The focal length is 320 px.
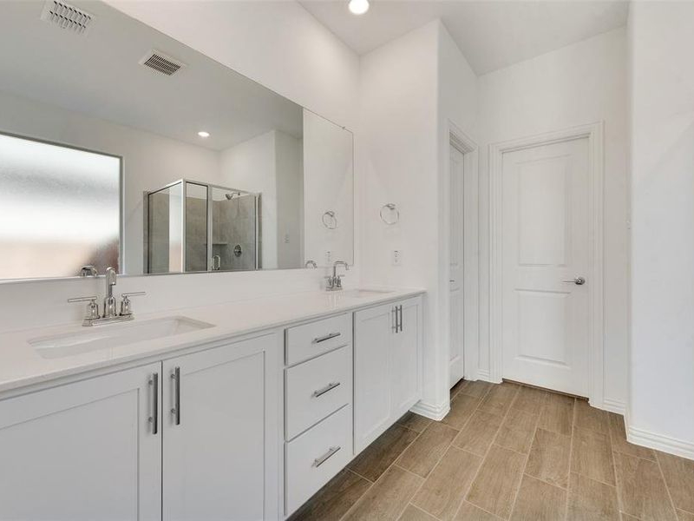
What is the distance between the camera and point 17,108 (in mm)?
1072

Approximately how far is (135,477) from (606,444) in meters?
2.44

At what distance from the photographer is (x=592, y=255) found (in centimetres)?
250

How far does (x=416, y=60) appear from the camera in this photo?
2.33 metres

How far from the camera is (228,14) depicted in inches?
66.8

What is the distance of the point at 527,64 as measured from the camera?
108 inches

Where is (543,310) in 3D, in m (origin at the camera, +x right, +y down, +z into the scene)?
(1.60, 0.41, 2.72)

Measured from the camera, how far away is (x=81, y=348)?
1.06 m

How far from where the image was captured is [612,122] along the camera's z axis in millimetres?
2423

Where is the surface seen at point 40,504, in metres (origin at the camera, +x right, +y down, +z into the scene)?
(-0.69, 0.55, 0.70)

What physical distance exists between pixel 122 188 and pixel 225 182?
50 centimetres

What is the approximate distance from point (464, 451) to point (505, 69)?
299cm

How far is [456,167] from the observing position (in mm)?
2860

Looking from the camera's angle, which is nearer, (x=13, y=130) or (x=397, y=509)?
(x=13, y=130)

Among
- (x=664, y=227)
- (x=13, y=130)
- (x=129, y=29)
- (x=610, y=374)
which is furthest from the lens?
(x=610, y=374)

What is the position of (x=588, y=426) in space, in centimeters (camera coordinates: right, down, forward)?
(157, 108, 218)

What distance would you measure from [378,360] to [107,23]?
197 centimetres

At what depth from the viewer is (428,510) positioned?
1442 mm

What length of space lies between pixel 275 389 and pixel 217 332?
338 millimetres

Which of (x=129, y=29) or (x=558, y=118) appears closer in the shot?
(x=129, y=29)

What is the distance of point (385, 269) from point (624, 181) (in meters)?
1.78

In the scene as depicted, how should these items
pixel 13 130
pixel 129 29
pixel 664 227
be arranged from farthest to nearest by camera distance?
1. pixel 664 227
2. pixel 129 29
3. pixel 13 130
